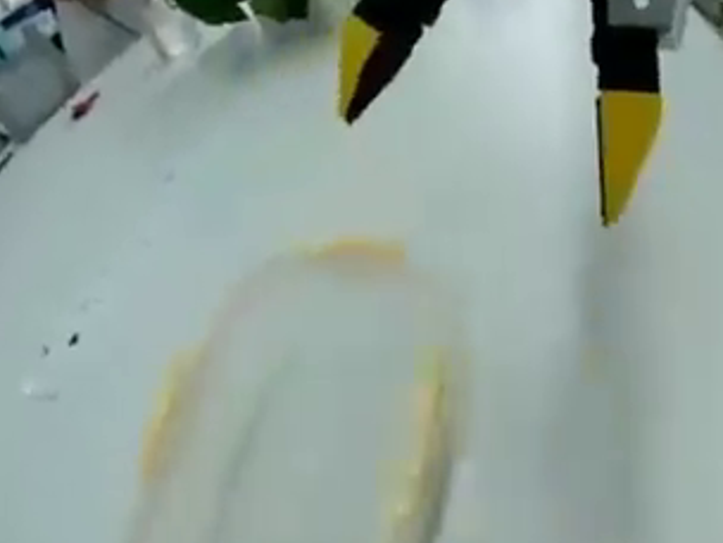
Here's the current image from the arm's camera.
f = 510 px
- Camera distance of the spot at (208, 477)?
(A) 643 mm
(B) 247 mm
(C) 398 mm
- (B)
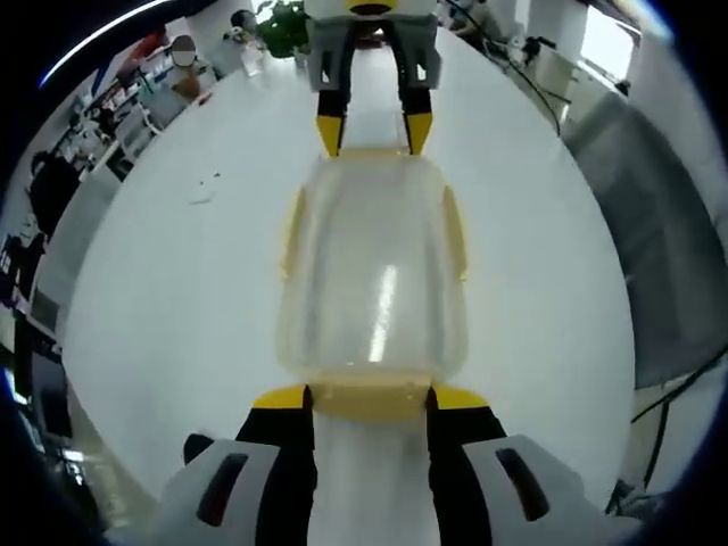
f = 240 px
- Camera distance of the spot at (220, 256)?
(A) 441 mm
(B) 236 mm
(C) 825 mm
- (B)
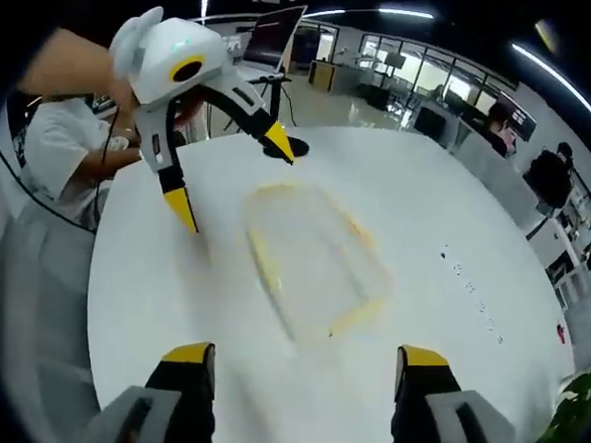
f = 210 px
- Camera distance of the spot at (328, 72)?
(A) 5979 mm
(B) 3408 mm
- (B)
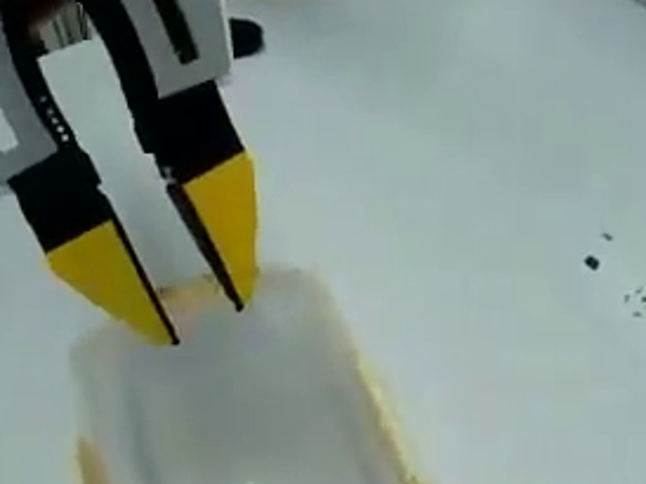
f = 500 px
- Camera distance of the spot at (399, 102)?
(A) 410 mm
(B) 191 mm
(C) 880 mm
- (A)
